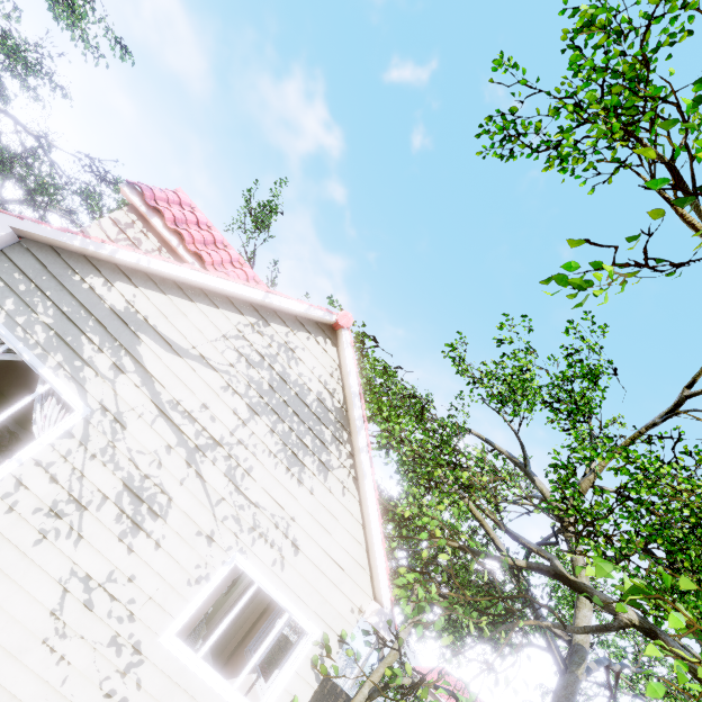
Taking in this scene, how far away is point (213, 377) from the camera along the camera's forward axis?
19.5 feet

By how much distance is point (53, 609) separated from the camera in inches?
180

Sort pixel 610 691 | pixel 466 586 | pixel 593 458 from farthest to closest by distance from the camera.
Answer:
pixel 610 691 > pixel 466 586 > pixel 593 458

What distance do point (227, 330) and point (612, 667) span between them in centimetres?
2327

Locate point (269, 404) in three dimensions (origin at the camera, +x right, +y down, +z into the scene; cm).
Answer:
(-143, 93, 628)

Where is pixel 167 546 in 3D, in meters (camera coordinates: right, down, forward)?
(-2.68, 2.83, 5.23)

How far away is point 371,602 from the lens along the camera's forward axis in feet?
21.0

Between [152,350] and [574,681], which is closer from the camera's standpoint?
[152,350]

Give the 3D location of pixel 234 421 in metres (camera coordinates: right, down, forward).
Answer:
(-1.94, 1.17, 5.98)

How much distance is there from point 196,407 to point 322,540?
312 centimetres

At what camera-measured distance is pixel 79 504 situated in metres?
4.89

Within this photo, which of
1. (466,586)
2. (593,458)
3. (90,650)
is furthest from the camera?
(466,586)

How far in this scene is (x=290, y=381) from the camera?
257 inches

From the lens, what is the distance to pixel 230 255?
7531 millimetres

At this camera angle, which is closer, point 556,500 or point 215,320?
point 215,320

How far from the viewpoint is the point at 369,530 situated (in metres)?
6.49

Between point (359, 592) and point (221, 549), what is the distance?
2.59m

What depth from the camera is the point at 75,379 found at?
16.8 feet

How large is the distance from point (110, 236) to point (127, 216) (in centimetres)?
49

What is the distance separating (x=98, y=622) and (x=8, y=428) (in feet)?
14.6

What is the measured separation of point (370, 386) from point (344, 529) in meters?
11.1

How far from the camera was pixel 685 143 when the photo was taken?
17.1 feet

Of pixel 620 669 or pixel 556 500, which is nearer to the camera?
pixel 556 500
